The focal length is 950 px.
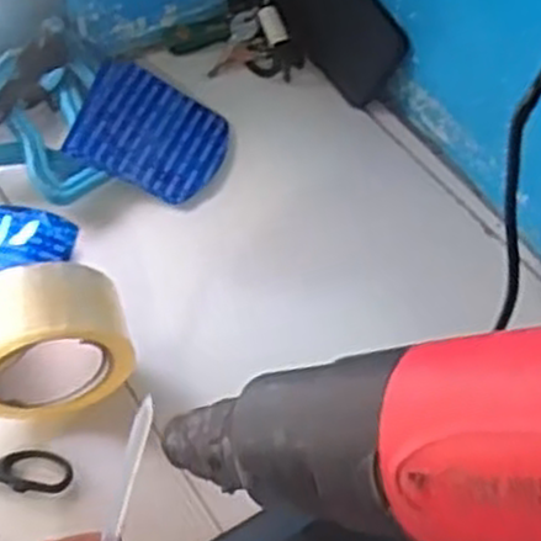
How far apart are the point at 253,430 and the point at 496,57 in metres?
0.427

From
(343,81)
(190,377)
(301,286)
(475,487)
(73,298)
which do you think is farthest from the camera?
(343,81)

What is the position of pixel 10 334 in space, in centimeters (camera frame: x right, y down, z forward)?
(-14.6, 3.6, 52.4)

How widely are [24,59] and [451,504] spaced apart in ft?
1.723

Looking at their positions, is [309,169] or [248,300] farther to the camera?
[309,169]

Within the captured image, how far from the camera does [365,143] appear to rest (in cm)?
77.0

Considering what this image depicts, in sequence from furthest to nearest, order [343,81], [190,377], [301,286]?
[343,81] → [301,286] → [190,377]

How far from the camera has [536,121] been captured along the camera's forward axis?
66.1cm

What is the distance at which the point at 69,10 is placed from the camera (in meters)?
0.748

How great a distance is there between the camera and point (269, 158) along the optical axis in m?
0.755

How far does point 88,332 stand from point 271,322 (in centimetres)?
16.2

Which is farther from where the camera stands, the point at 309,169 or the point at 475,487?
the point at 309,169

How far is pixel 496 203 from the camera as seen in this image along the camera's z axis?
72.9 centimetres

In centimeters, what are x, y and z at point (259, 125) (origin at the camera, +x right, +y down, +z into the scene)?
(-0.9, -11.8, 77.3)

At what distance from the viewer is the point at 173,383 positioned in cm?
62.6

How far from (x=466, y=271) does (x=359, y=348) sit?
100 mm

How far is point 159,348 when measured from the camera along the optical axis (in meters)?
0.643

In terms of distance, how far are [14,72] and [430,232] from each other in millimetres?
331

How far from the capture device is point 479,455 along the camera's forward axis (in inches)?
10.58

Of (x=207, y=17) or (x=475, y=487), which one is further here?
(x=207, y=17)

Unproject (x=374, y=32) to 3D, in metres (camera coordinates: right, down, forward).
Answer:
(0.084, -0.193, 0.786)

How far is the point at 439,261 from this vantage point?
70.8 centimetres

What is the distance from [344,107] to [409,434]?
0.534 m
